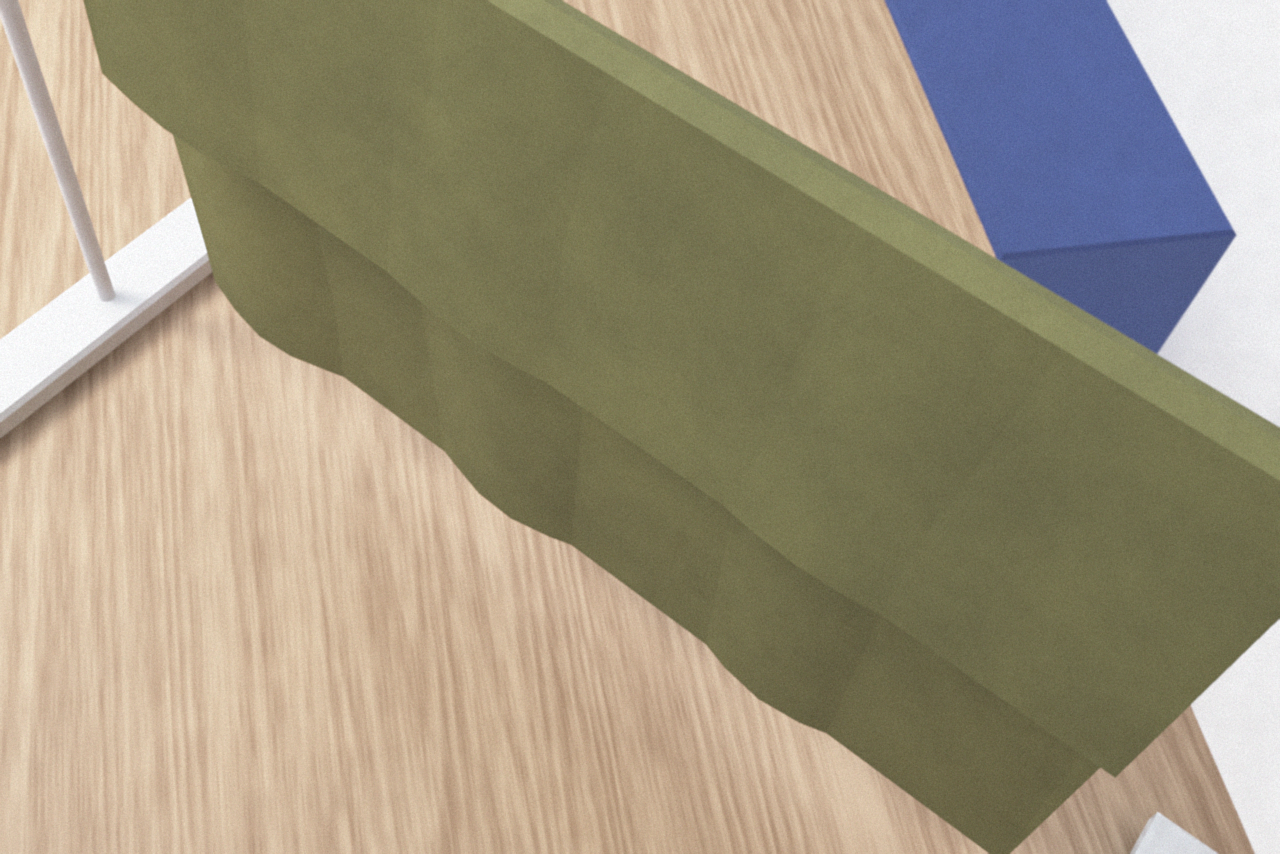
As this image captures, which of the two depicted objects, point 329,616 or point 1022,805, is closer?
point 1022,805

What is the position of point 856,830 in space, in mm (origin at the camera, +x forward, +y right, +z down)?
(499, 75, 140)

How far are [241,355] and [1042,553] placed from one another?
37.7 centimetres

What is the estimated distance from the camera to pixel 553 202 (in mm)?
327

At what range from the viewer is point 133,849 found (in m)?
0.472

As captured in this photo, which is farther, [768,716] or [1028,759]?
[768,716]

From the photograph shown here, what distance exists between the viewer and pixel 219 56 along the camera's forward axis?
0.377 meters

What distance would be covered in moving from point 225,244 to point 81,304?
0.116 meters

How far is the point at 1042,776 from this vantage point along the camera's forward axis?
0.393m

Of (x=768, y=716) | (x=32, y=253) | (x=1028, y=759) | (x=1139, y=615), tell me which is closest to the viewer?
(x=1139, y=615)

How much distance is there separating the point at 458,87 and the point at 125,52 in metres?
0.138

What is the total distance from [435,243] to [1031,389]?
0.536 ft

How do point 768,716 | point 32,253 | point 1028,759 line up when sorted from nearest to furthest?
point 1028,759 < point 768,716 < point 32,253

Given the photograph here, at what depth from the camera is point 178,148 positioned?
472 millimetres

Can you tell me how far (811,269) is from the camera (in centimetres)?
28.9

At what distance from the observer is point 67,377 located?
0.562 meters

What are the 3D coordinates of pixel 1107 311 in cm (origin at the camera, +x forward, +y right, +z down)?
(137.5, 44.6, -11.0)

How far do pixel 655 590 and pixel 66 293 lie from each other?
0.913 feet

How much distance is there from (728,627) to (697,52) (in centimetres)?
35.5

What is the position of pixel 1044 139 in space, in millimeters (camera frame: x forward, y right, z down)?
(1349, 379, -269)

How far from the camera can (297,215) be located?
1.470ft

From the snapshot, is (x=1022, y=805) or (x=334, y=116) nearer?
(x=334, y=116)

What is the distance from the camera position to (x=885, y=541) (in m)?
0.331
